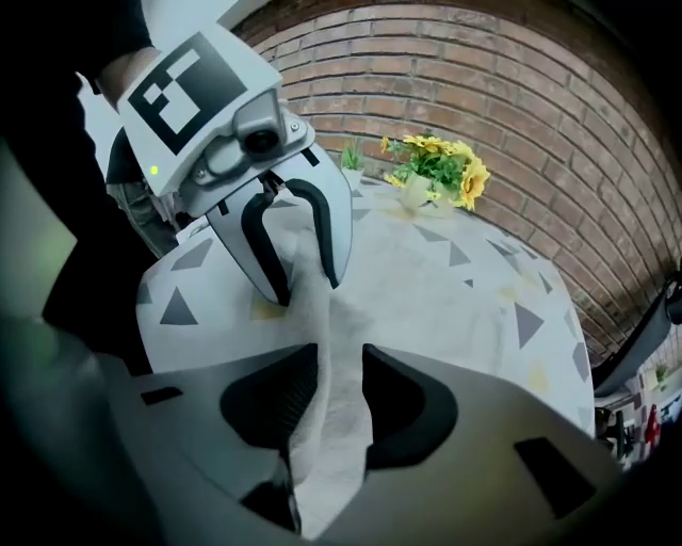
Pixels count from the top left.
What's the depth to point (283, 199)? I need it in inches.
12.9 inches

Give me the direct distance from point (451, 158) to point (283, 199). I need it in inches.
13.6 inches

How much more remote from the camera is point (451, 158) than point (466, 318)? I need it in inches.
2.5 inches

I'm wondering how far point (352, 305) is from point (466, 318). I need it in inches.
5.4 inches

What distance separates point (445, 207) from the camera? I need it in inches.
11.9 inches

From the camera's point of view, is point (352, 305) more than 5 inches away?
Yes

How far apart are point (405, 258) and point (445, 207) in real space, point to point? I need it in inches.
7.8 inches

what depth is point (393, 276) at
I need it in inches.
7.7 inches

